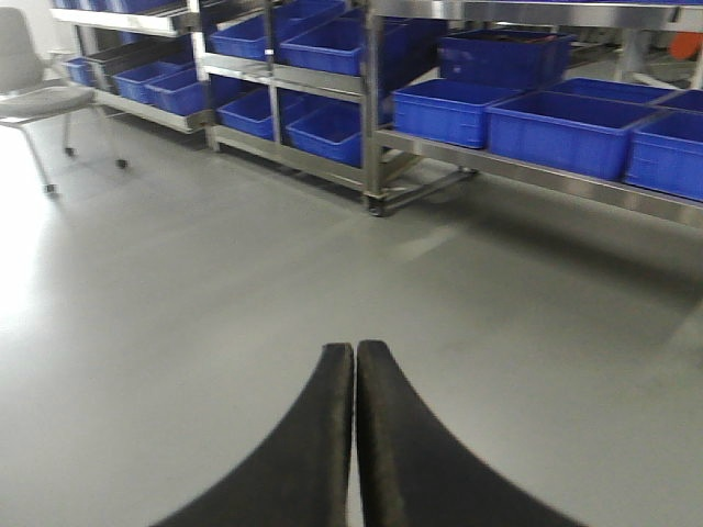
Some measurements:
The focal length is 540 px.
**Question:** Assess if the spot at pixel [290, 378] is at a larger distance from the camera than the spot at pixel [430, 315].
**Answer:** No.

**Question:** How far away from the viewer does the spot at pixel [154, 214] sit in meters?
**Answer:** 2.51 metres.

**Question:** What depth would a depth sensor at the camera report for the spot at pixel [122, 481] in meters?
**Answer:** 1.21 metres.

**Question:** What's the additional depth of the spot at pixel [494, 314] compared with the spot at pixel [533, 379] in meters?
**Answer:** 0.27 metres.

